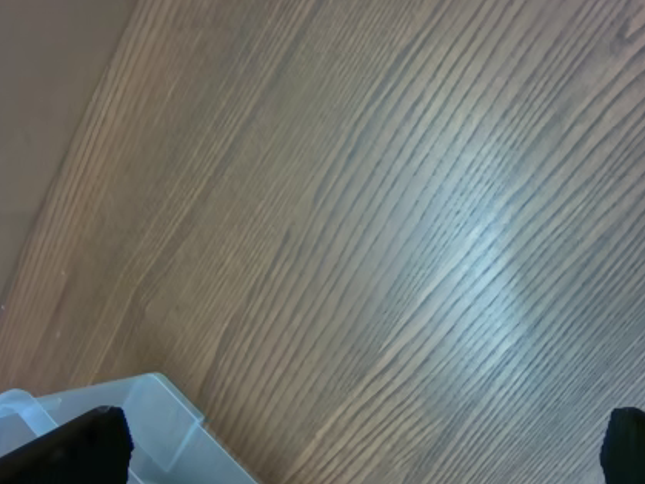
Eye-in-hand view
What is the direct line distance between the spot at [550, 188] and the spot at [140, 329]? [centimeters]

38.4 centimeters.

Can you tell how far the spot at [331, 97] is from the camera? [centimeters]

39.1 centimeters.

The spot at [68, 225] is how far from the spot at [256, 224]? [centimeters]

22.8 centimeters.

